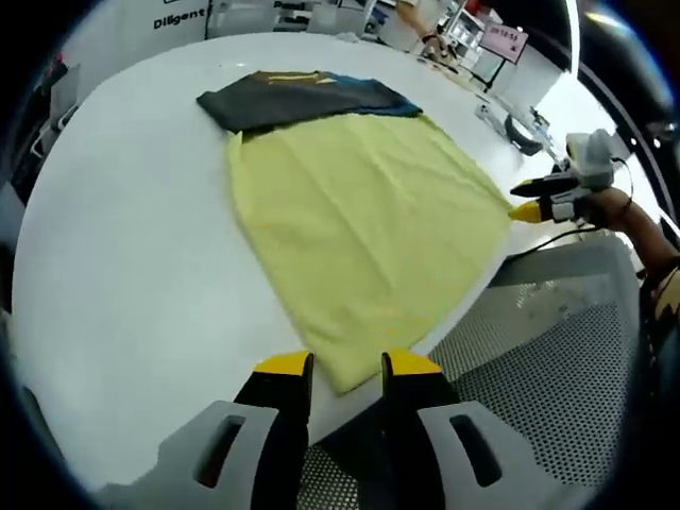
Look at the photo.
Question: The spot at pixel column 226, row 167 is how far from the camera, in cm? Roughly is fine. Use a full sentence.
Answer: The camera is separated from the spot at pixel column 226, row 167 by 17 cm.

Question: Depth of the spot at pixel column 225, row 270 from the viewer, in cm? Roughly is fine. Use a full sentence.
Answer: The spot at pixel column 225, row 270 sits 14 cm from the camera.

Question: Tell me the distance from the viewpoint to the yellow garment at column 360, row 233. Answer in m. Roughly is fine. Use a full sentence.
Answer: The range from the camera to the yellow garment at column 360, row 233 is 0.18 m.

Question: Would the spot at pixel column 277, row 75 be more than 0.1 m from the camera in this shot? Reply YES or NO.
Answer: YES

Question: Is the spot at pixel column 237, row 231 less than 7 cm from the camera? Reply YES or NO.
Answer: NO

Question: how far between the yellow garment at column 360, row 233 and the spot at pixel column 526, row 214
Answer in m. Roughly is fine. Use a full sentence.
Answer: The Euclidean distance from the yellow garment at column 360, row 233 to the spot at pixel column 526, row 214 measures 0.17 m.

